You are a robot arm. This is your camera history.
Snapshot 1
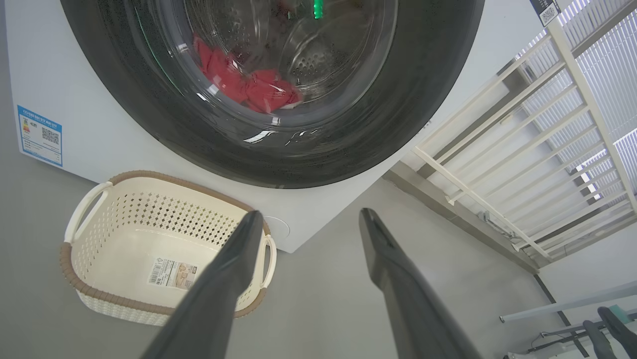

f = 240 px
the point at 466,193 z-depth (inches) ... 70.2
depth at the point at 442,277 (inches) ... 46.0
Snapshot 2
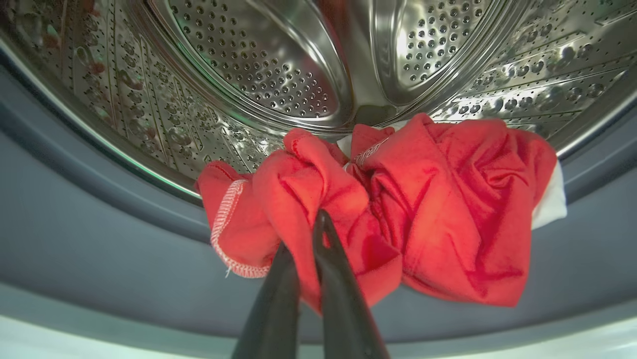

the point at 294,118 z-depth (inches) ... 15.8
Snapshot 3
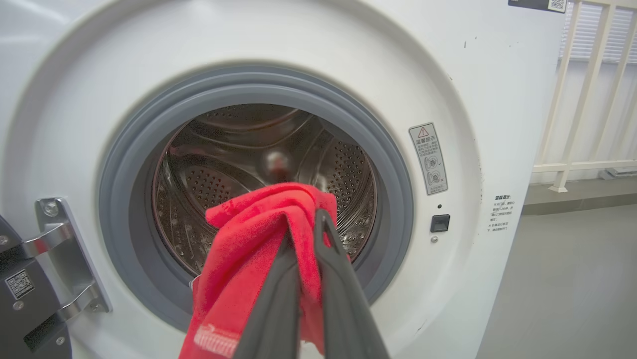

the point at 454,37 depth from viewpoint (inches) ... 8.0
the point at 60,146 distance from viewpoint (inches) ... 8.1
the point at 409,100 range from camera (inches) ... 9.1
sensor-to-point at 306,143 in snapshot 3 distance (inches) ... 22.7
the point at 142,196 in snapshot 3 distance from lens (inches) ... 10.0
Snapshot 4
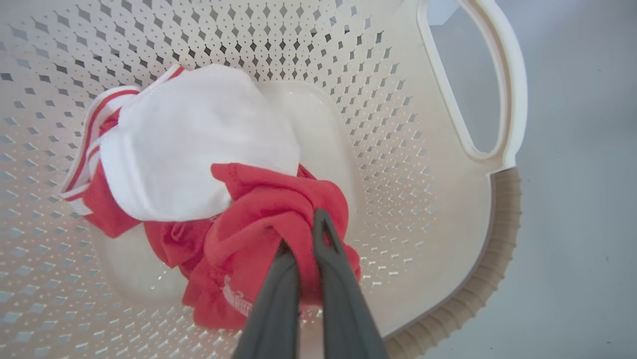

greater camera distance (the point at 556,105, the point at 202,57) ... point at 556,105
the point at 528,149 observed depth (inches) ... 13.7
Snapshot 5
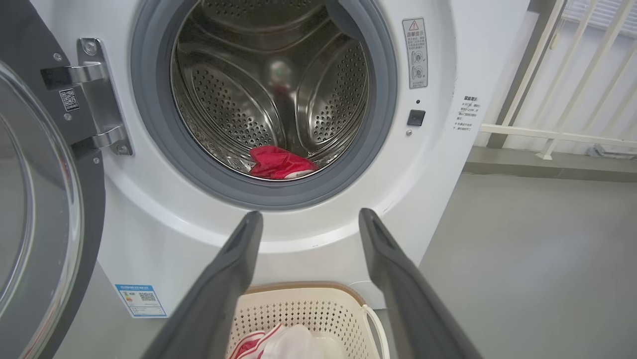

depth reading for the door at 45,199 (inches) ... 7.9
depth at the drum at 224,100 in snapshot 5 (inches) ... 25.3
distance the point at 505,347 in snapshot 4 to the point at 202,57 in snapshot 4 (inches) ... 18.8
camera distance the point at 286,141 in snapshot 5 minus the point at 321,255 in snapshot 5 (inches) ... 10.4
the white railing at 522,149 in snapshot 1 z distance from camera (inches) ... 61.4
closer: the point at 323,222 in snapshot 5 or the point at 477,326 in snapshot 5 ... point at 323,222 in snapshot 5
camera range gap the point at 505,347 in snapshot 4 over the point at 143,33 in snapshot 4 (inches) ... 4.9
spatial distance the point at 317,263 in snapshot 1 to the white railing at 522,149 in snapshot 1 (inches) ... 64.9
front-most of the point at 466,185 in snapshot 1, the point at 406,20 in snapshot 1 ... point at 406,20 in snapshot 1
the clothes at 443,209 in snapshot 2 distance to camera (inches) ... 4.5
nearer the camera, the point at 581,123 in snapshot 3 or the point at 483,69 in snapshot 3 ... point at 483,69 in snapshot 3
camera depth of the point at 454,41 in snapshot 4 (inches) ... 13.2
